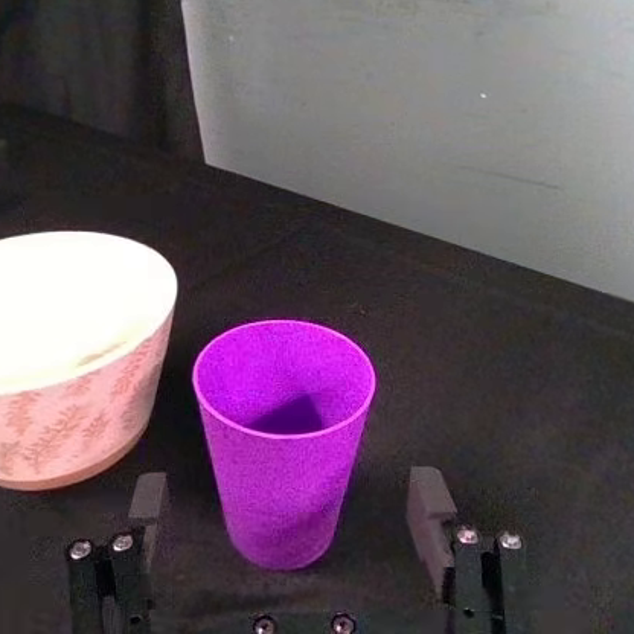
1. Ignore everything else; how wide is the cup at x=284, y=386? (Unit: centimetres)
The cup at x=284, y=386: about 5.5 centimetres.
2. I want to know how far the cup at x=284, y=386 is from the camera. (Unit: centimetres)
Estimated at 25.4 centimetres.
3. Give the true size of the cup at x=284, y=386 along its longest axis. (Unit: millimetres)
It's 96 millimetres long.
